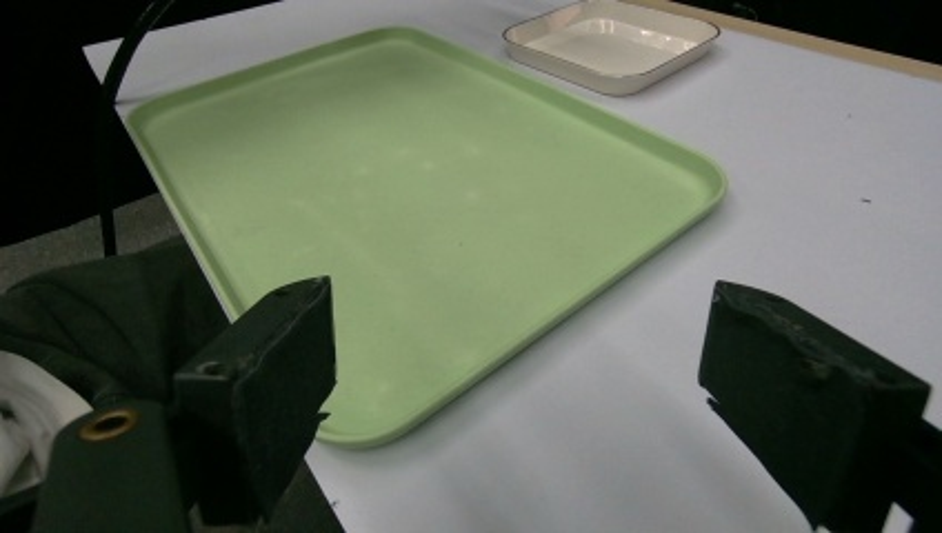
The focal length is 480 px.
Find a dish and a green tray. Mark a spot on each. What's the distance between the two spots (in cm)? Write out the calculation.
Dish: at (609, 41), depth: about 44.1 cm
Green tray: at (409, 180), depth: about 30.6 cm
Gap across the image: about 22.7 cm
Depth gap = 44.1 - 30.6 = 13.5 cm
Straight-line distance = sqrt(gap across the image^2 + depth gap^2) = sqrt(22.7^2 + 13.5^2) = 26.4 cm
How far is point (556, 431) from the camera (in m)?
0.188
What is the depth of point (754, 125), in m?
0.329
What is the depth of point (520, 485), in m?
0.175
